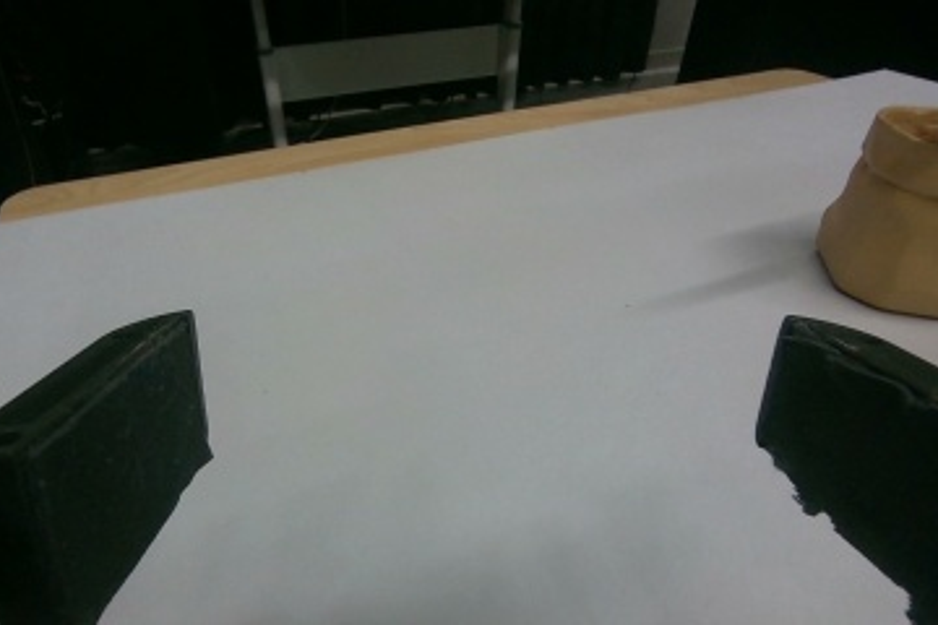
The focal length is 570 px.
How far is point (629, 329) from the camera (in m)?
0.26
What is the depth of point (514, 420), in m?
0.22
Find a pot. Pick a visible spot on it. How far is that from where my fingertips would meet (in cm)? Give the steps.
Where the fingertips would meet: at (475, 350), depth ≈ 11.4 cm
Pot: at (913, 217), depth ≈ 23.8 cm
Forward = object depth − fingertip depth = 23.8 − 11.4 = 12.4 cm
Right of the fingertips ≈ 19.7 cm
Down from the fingertips ≈ -4.8 cm
Distance = √(forward² + right² + down²) = √(12.4² + 19.7² + (-4.8)²) = 23.8 cm
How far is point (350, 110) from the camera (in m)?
2.19
